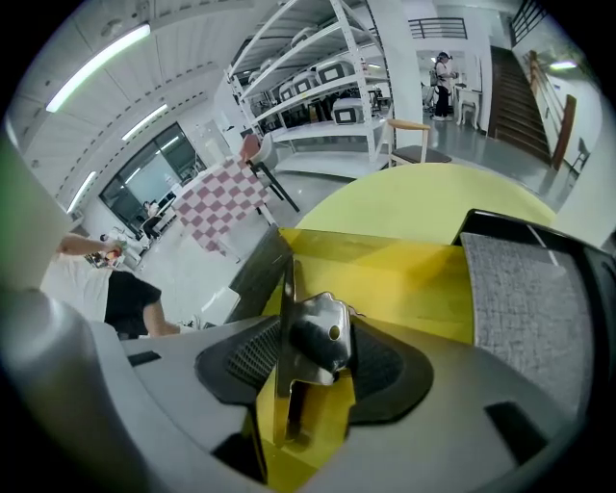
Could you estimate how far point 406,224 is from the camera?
18.3 cm

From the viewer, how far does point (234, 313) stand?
5.23 inches

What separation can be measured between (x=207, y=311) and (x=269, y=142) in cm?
165.7

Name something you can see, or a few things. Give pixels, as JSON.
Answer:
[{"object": "yellow container floor", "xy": [404, 278]}]

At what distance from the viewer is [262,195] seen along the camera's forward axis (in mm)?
1165

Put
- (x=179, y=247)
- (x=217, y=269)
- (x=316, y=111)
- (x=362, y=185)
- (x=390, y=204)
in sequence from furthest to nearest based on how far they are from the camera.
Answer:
1. (x=316, y=111)
2. (x=179, y=247)
3. (x=217, y=269)
4. (x=362, y=185)
5. (x=390, y=204)

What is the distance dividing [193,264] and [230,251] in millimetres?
969

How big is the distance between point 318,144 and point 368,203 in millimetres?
2638

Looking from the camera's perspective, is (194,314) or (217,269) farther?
(217,269)

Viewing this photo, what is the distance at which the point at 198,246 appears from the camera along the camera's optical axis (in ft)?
6.373

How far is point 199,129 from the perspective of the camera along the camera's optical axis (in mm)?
3083

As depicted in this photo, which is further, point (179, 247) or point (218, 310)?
point (179, 247)

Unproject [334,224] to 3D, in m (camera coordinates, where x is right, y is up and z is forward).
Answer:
(0.039, 0.035, 0.228)

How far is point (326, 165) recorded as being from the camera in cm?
177.2

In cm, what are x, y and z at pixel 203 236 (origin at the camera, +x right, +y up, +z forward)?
(-85.3, 8.4, 101.4)

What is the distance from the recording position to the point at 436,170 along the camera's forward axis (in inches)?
9.05

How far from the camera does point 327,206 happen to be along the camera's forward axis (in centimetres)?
26.0

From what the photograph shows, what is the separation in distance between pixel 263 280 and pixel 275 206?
71.16 inches
